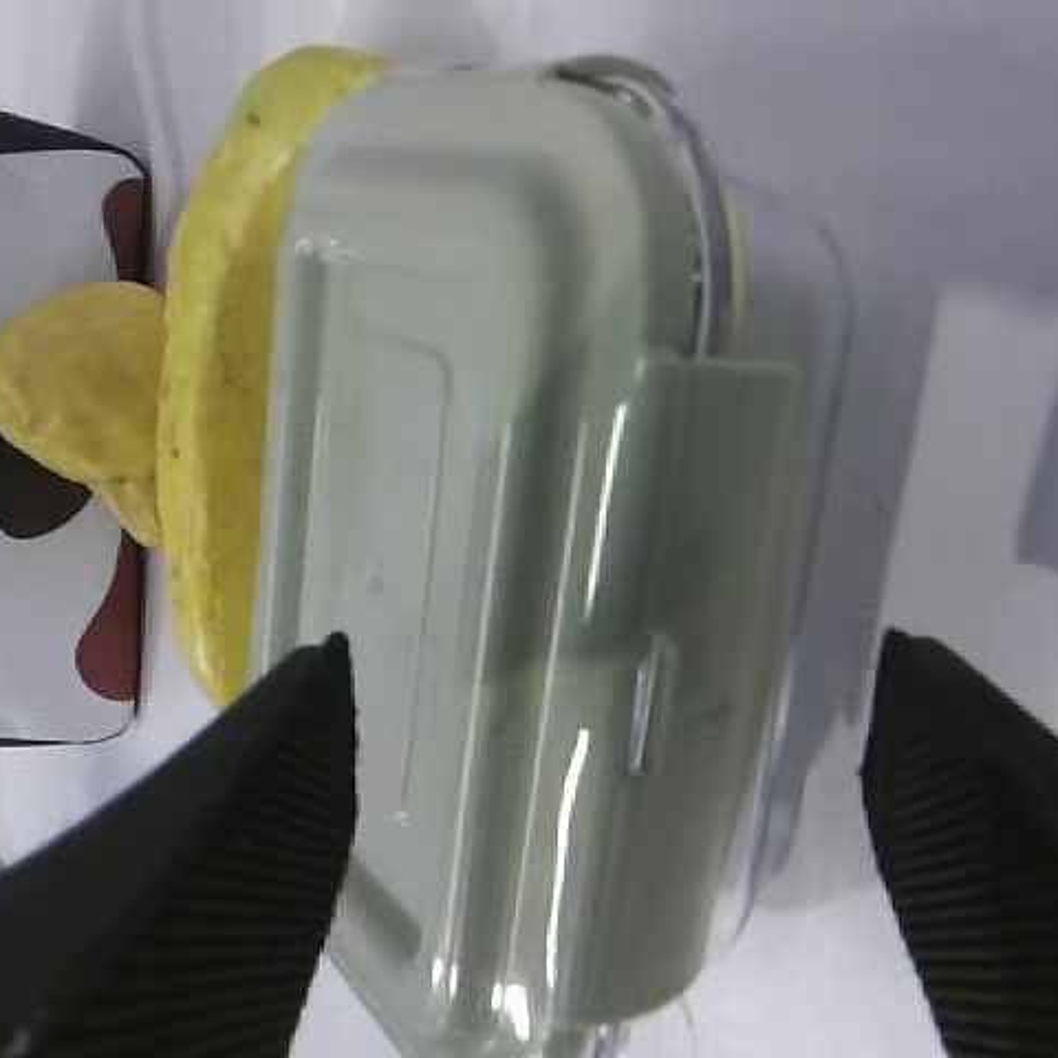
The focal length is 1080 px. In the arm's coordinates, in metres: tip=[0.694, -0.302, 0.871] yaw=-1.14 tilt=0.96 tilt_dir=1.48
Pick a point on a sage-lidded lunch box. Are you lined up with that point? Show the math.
Sage-lidded lunch box: pixel (552, 391)
Spot straight below the gripper: (718, 693)
Error right in the image ≈ -0.011 m
Error up in the image ≈ 0.037 m
Image right, in the arm's axes = (cos(yaw), sin(yaw)) = (cos(-1.14), sin(-1.14)) = (0.418, -0.909)
Image up, in the arm's axes = (-sin(yaw), cos(yaw)) = (0.909, 0.418)
Move = error right · image right + error up · image up = -0.011 · (0.418, -0.909) + 0.037 · (0.909, 0.418) = (0.029, 0.025) m
Goal = tip + move = (0.694, -0.302) + (0.029, 0.025) = (0.723, -0.277) m
Distance to move = √(0.029² + 0.025²) = 0.038 m
Lined up (within 0.02 m)? 0.038 ≥ 0.02, so no
